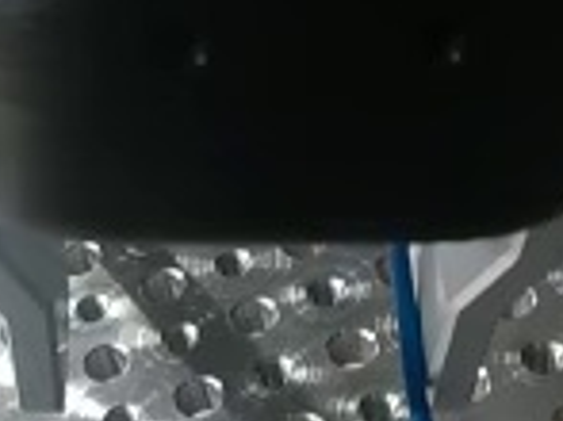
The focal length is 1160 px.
<question>At what distance from the camera does the point at <170, 269> appear?
[A] 225 millimetres [B] 394 millimetres [C] 692 millimetres</question>
<answer>A</answer>
<question>What's the depth of the point at <109, 365> in this frame?
[A] 47 millimetres [B] 78 millimetres [C] 211 millimetres [D] 128 millimetres</question>
<answer>C</answer>
<question>Is the camera more than 100 millimetres away from the point at <557, 296>?
[A] No [B] Yes</question>
<answer>B</answer>
